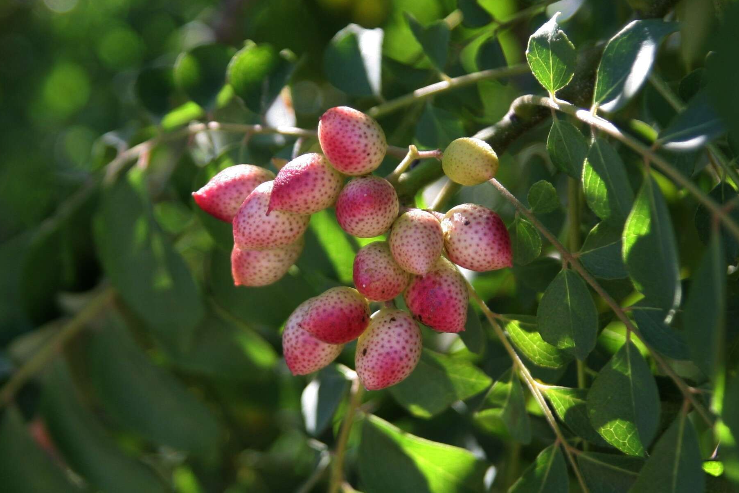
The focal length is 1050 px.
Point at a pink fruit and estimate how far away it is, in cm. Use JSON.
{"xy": [387, 349], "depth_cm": 23.6}
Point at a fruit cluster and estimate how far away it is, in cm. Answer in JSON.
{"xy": [377, 261], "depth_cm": 23.5}
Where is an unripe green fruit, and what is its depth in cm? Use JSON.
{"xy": [470, 161], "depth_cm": 23.0}
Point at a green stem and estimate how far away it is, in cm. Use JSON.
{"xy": [603, 295], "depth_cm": 23.4}
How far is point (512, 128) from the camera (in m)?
0.25
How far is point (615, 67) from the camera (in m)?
0.23
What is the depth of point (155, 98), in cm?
33.6
